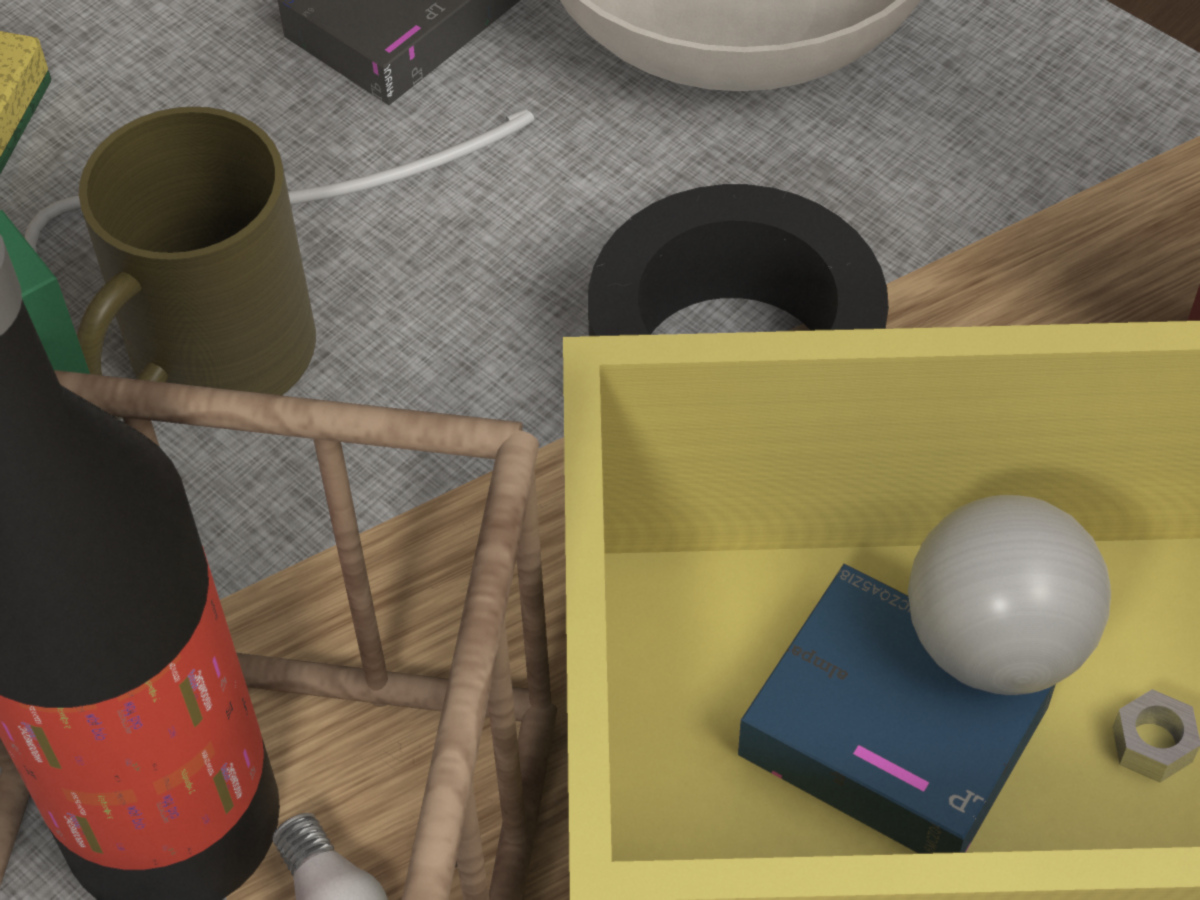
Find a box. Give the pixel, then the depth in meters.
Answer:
(885, 722), 0.734 meters

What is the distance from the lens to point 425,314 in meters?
0.88

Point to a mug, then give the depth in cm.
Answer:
[208, 293], 78.9 cm

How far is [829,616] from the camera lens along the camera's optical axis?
758mm

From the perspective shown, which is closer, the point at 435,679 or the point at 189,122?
the point at 435,679

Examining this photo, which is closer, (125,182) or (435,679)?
(435,679)

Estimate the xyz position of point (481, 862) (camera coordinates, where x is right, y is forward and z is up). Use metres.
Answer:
(-0.034, 0.624, -0.119)

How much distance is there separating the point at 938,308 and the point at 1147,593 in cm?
15.1

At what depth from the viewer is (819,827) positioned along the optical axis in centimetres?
74.3

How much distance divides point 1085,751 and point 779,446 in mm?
152

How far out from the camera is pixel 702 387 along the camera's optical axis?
72.3cm

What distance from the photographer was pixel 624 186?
3.006 ft

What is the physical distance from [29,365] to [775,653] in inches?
13.28

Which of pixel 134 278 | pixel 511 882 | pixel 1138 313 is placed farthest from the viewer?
pixel 1138 313

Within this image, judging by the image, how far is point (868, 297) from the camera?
0.82 metres

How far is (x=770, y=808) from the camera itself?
29.42 inches

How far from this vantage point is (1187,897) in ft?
2.00

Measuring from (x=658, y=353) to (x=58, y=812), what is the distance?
24.1 cm

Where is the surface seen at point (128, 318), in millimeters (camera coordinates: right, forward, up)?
(-178, 814, 50)
